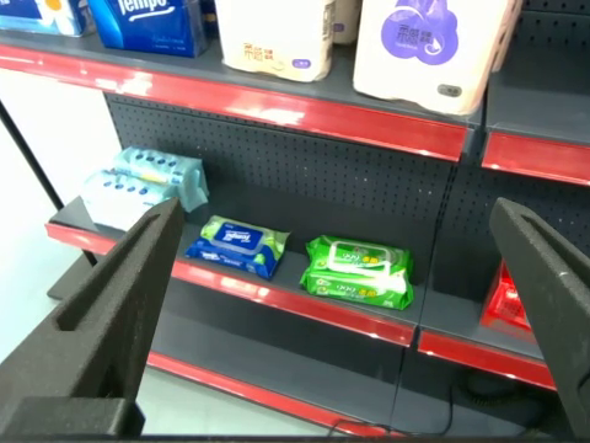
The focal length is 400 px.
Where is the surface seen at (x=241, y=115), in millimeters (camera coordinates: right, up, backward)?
(-69, 135, -512)

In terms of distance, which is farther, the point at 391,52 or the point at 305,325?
the point at 305,325

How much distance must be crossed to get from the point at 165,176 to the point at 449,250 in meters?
0.595

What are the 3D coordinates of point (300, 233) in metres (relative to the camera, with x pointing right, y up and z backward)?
(0.010, -0.025, -0.831)

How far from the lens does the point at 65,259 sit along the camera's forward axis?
1297 mm

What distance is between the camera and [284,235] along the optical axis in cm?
79.5

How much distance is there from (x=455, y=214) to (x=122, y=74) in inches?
25.37

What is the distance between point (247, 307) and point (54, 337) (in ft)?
3.377

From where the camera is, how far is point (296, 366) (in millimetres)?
966

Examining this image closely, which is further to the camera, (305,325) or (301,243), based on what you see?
(305,325)

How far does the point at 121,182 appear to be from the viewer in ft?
2.618

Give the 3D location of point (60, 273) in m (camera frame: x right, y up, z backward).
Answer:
(-0.729, -0.163, -1.255)

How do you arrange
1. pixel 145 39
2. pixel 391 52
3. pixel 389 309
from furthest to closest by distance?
pixel 389 309 > pixel 145 39 > pixel 391 52

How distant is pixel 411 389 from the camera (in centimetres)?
93.2

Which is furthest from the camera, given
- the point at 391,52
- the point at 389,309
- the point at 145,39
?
the point at 389,309

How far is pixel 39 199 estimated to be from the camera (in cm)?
151.5

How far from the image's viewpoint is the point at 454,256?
0.783 meters

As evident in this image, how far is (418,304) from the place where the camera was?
0.713m

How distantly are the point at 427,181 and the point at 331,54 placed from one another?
37.1 centimetres

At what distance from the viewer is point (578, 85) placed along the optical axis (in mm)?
510

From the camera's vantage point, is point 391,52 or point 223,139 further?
point 223,139

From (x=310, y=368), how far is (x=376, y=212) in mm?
412

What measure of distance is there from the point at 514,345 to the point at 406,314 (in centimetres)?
18.3
